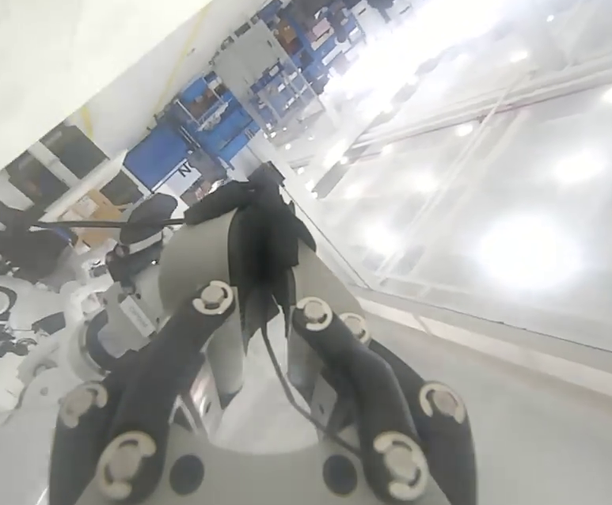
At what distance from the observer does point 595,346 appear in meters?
4.255

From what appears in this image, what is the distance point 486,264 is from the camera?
527.7 centimetres

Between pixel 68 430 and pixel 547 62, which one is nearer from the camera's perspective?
pixel 68 430

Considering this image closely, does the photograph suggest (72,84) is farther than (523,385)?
No

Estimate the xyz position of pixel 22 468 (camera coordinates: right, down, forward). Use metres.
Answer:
(-0.236, 0.177, 0.286)

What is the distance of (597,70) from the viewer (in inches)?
179.39

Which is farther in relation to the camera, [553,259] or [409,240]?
[409,240]

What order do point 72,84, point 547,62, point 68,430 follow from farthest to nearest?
point 547,62 > point 72,84 > point 68,430

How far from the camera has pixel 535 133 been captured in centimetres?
512.9

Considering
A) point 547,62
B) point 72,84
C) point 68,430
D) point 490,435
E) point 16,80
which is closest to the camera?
point 68,430

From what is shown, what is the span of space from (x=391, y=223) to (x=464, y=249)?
1.244 metres

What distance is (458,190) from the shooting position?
5.784 meters

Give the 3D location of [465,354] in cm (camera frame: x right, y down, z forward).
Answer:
(212.2, 132.7, 518.9)

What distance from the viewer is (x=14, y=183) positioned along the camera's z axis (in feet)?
7.883

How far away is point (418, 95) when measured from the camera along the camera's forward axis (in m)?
6.390

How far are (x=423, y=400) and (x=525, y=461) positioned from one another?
16.791ft

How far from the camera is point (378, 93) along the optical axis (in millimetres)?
6303

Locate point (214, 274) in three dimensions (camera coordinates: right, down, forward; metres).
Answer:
(-0.029, 0.006, 0.107)

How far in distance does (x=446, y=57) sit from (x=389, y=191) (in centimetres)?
243.5

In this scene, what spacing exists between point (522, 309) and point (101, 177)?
504.3 centimetres

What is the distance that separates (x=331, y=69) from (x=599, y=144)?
3.701 m

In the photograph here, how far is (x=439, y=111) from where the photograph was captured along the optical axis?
6.118 meters

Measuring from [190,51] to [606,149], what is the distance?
4.985 m
